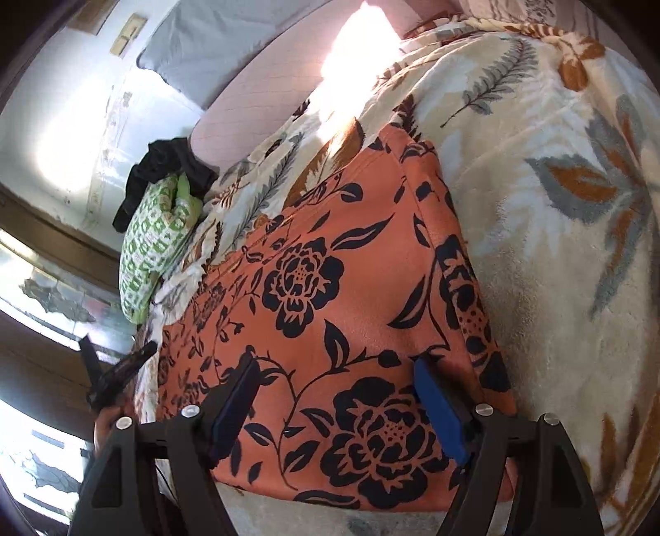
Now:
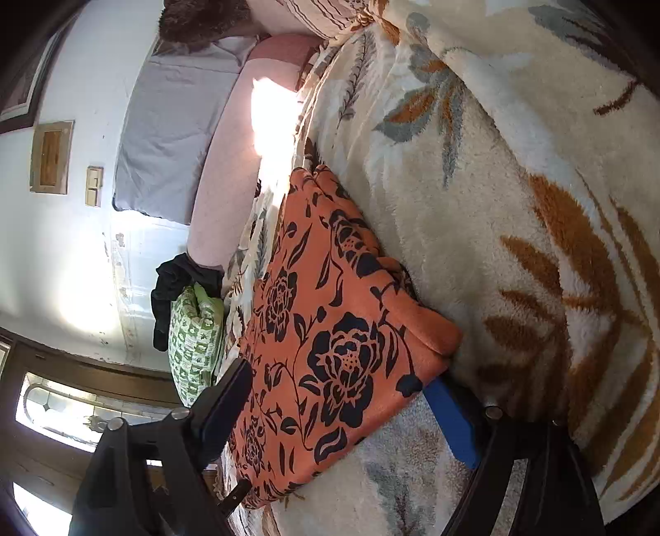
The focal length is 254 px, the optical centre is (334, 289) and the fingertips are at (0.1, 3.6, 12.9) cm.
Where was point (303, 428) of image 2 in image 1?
[283, 452]
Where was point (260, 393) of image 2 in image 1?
[225, 367]
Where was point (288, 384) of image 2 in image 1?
[283, 397]
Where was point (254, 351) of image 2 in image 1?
[231, 307]
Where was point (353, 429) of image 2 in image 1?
[375, 508]
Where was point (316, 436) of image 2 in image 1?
[309, 482]
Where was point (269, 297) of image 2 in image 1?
[283, 260]
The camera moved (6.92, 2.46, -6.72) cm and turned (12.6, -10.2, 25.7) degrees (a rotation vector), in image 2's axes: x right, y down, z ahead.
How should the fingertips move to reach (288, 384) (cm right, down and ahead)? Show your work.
In image 1: (283, 397)
Lens distortion: small
Without the rotation = (283, 397) rotated by (-12.6, 10.2, -25.7) degrees = (396, 472)
Parallax in x = 396 - 288 = 108 px
Pixels from centre = 396 - 334 = 62 px
Depth = (focal length * move right - pixels from centre * move ahead) / parallax = (254 * 6.92 - 62 * (-6.72)) / 108 = (1757.68 - (-416.64)) / 108 = 2174.32 / 108 = 20.1 cm
Right of the camera: about -3.9 cm
Down from the camera: about 8.1 cm
Offset = (right, down, depth) - fingertips = (-3.9, 8.1, 20.1) - (0.1, 3.6, 12.9) = (-4.0, 4.5, 7.2) cm
Between the fingers? no
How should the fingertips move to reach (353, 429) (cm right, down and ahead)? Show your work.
In image 1: (375, 508)
Lens distortion: too large to triangulate
Depth by eye: about 12.2 cm
Right of the camera: about 1.0 cm
Down from the camera: about 7.5 cm
Offset = (right, down, depth) - fingertips = (1.0, 7.5, 12.2) - (0.1, 3.6, 12.9) = (0.9, 3.9, -0.7) cm
Between the fingers? no
